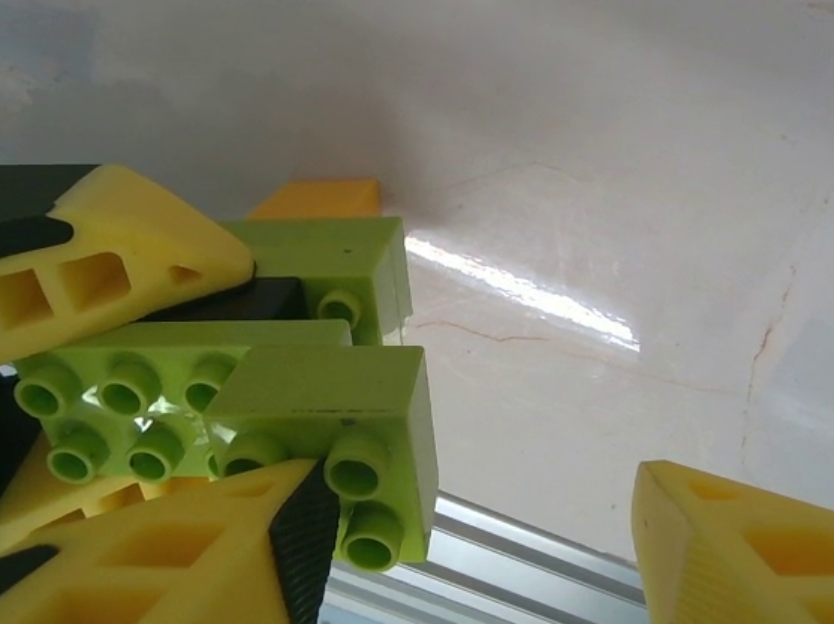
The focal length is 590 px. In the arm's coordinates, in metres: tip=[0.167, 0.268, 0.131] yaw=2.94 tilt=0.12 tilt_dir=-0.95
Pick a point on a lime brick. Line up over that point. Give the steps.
Lime brick: pixel (331, 416)
Where the gripper would land: (507, 241)
Gap right in the image: about -0.021 m
Gap up in the image: about 0.014 m (as if seen from straight overhead; perspective puts the point's pixel below the landing spot)
Image right, in the arm's axes = (cos(yaw), sin(yaw)) = (cos(2.94), sin(2.94)) = (-0.980, 0.200)
Image up, in the arm's axes = (-sin(yaw), cos(yaw)) = (-0.200, -0.980)
Move = gap right * image right + gap up * image up = -0.021 * (-0.980, 0.200) + 0.014 * (-0.200, -0.980) = (0.018, -0.018) m
Target = tip + move = (0.167, 0.268) + (0.018, -0.018) = (0.185, 0.250) m
Distance to move = sqrt(0.018^2 + (-0.018)^2) = 0.025 m
Lined up to begin with (within 0.02 m)? 0.025 >= 0.02, so no
